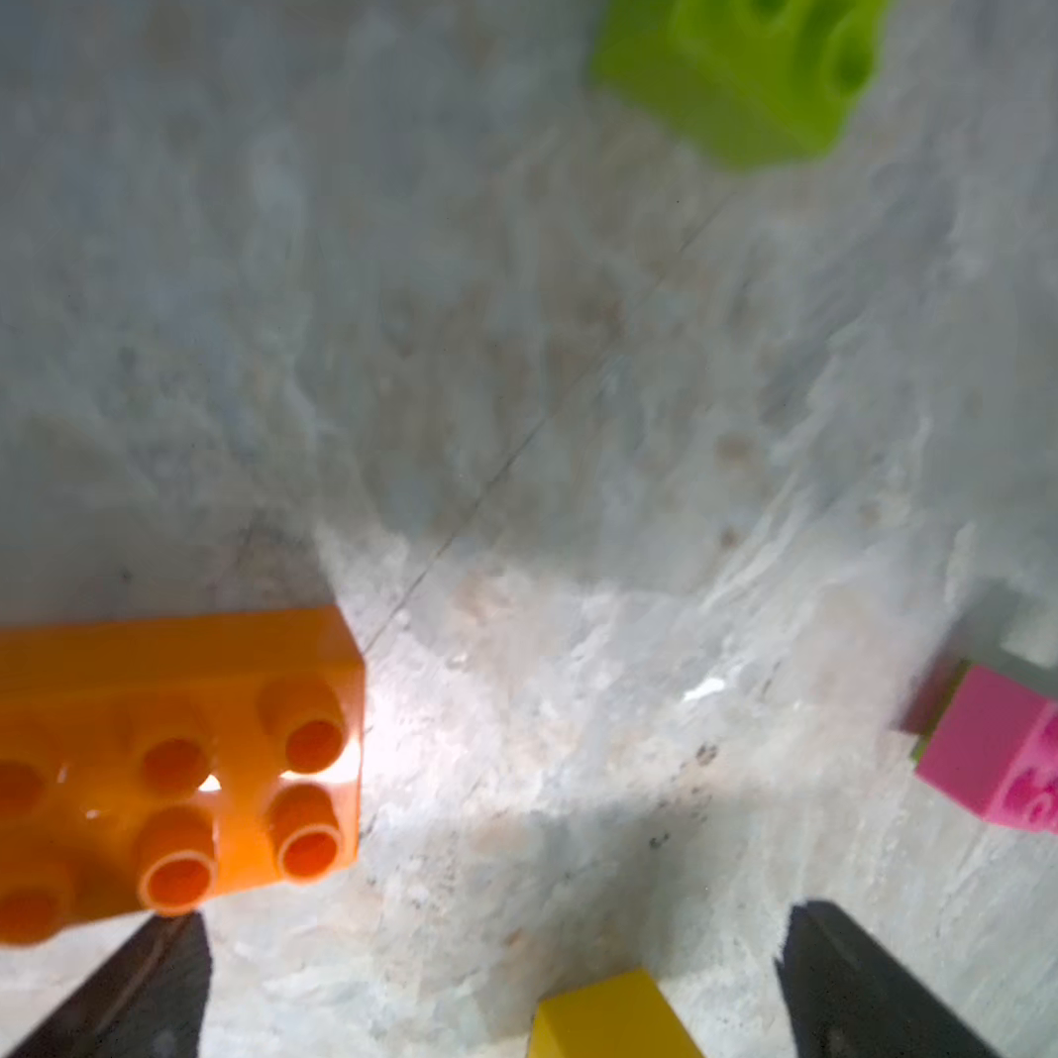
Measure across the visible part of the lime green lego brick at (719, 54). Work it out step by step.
Physical size ≈ 3.8 cm
Edge pixels: (596, 54), (878, 54)
Apparent size = 878 - 596 = 282 px
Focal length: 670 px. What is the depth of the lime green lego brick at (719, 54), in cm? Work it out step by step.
Depth = focal length × physical size / apparent size = 670 × 3.8 / 282 = 9.0 cm
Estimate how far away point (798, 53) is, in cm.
8.8
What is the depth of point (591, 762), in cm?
14.3
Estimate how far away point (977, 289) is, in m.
0.14
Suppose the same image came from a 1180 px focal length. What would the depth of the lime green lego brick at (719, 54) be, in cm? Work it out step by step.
Depth = focal length × physical size / apparent size = 1180 × 3.8 / 282 = 15.9 cm
